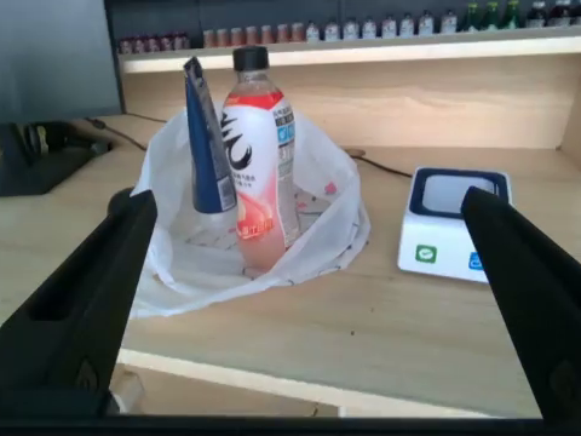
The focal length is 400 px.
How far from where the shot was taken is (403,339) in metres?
0.335

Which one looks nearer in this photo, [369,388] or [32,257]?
[369,388]

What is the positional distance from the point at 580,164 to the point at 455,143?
18.3 cm

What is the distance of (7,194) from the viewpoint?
2.081ft

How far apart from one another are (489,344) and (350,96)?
502 mm

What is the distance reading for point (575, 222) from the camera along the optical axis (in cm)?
47.3

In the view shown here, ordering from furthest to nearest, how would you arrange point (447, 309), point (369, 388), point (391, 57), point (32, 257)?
point (391, 57)
point (32, 257)
point (447, 309)
point (369, 388)

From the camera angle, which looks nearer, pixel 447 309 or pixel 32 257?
pixel 447 309

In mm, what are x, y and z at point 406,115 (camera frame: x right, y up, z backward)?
(202, 179, -707)

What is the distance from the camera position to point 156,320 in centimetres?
36.1

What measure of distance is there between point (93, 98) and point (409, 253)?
0.554 meters

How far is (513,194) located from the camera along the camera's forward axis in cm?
53.8

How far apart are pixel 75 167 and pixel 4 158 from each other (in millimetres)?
146

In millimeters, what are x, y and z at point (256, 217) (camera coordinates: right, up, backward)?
(-32, 0, -374)

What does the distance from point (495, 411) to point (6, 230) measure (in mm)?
603

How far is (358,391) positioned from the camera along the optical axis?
0.295m

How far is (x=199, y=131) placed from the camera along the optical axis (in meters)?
0.422

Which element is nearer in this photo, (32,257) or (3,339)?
(3,339)

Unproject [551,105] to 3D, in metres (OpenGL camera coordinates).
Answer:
(0.417, 0.179, -0.648)

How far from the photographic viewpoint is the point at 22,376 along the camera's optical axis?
0.061 m

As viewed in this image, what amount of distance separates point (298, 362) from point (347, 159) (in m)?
0.281

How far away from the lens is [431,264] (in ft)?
1.259

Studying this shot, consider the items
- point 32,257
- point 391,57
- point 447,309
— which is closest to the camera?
point 447,309
